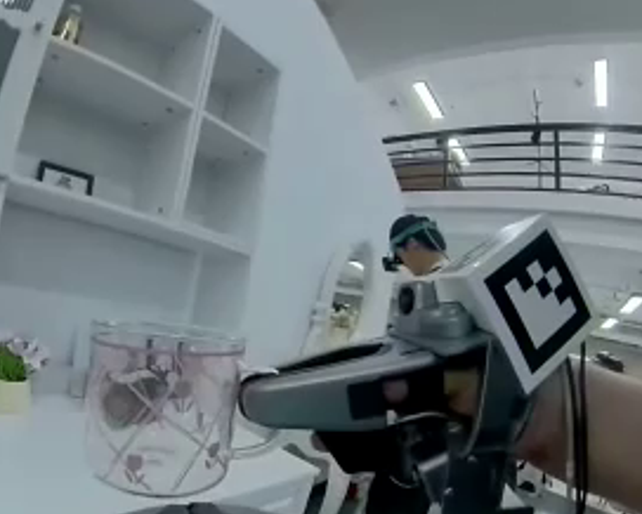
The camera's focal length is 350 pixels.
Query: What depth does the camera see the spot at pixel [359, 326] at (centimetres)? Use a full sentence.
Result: In camera coordinates, the spot at pixel [359, 326] has a depth of 216.3 centimetres.
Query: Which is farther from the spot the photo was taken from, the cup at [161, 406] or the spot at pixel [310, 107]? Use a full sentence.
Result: Of the two, the cup at [161, 406] and the spot at pixel [310, 107], the farther is the spot at pixel [310, 107].
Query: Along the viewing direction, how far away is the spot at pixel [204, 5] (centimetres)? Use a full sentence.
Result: The spot at pixel [204, 5] lies at roughly 89.2 centimetres from the camera.
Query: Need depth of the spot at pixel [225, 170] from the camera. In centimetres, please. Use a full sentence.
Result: The camera sees the spot at pixel [225, 170] at a depth of 116.4 centimetres.
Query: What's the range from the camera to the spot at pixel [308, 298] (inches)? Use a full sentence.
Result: The spot at pixel [308, 298] has a depth from the camera of 69.4 inches.
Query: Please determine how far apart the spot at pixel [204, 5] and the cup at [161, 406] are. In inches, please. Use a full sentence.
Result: As the crow flies, the spot at pixel [204, 5] to the cup at [161, 406] is 43.5 inches.
